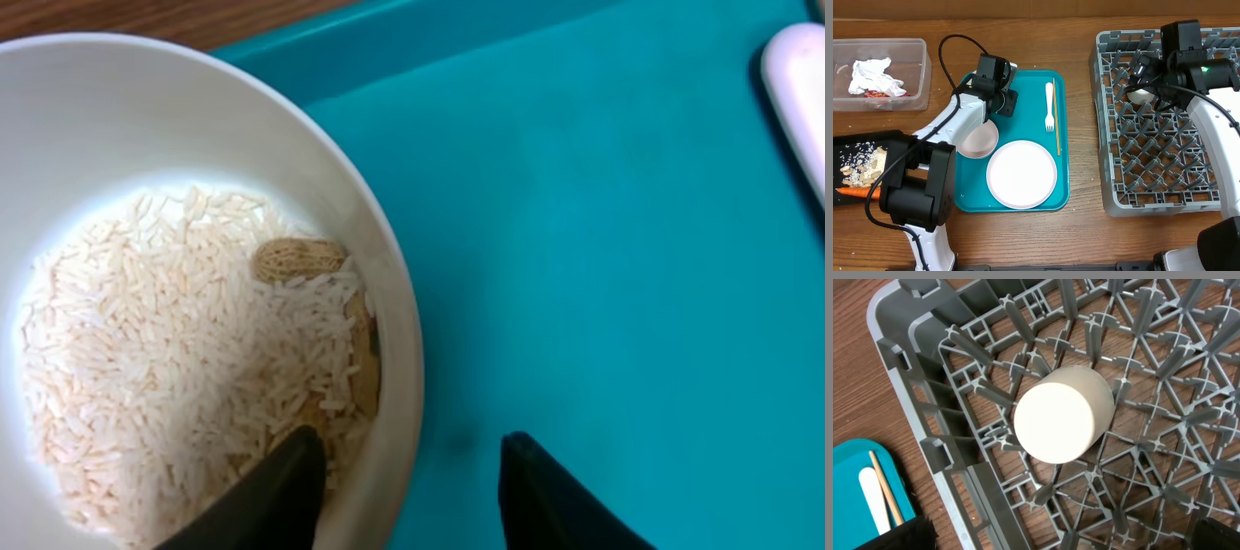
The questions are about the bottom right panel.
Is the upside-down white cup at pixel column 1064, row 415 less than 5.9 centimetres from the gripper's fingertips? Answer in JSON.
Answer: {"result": false}
